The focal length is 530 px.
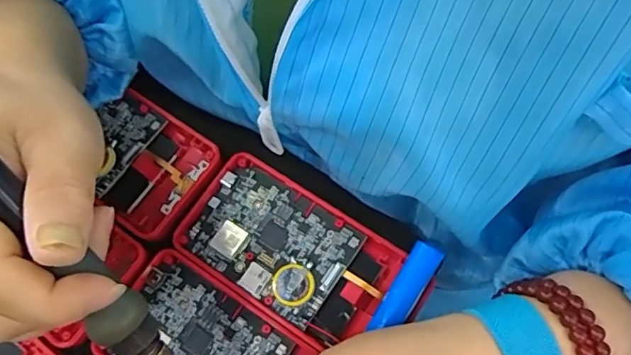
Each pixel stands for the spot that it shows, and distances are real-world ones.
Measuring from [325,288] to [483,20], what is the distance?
0.142 metres

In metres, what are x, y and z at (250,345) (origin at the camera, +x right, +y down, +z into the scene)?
(-0.031, 0.081, 0.252)

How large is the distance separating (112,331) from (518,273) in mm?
172

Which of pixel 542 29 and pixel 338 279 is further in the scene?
pixel 338 279

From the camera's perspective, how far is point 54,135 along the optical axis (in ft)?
0.620

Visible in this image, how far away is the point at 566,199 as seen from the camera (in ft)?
0.767

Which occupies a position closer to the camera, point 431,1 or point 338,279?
point 431,1

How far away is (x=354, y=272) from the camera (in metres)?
0.265

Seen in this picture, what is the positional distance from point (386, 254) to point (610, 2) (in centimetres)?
15.0

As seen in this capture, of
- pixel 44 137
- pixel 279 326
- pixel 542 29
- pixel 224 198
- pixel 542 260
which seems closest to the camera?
pixel 542 29

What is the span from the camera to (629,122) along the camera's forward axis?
6.97 inches

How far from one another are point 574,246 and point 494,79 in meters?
0.082

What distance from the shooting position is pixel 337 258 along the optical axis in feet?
0.864

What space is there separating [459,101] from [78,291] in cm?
14.2

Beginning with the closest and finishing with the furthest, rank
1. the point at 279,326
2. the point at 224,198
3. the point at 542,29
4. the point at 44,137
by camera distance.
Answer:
the point at 542,29 < the point at 44,137 < the point at 279,326 < the point at 224,198

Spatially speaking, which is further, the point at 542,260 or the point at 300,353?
the point at 300,353

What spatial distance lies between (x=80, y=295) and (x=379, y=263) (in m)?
0.143

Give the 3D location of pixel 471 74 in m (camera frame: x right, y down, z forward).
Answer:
(0.052, -0.034, 0.180)

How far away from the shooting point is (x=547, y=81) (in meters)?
0.171

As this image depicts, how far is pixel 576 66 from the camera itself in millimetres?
165

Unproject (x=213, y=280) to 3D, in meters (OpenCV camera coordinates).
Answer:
(-0.051, 0.052, 0.265)

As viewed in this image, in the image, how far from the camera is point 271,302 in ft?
0.843

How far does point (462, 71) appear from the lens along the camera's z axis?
0.590ft
